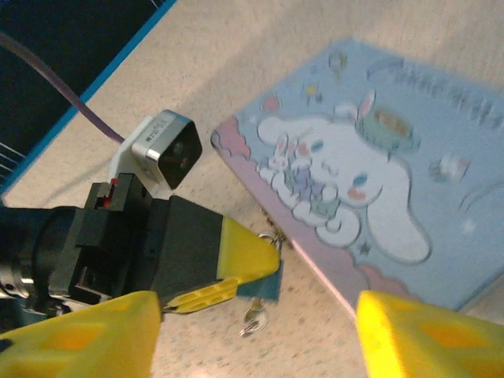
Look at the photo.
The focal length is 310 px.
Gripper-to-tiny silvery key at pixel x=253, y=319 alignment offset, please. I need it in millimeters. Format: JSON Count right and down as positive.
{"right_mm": -1, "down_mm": 116}
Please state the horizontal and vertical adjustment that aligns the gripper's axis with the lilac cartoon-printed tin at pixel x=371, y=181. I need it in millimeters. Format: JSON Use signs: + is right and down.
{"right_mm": 60, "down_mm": -6}
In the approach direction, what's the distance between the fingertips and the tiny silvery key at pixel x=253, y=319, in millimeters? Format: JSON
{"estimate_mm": 97}
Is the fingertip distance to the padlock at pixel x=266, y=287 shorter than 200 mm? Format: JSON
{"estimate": true}
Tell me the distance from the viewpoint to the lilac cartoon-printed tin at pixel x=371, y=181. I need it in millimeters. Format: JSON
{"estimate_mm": 161}
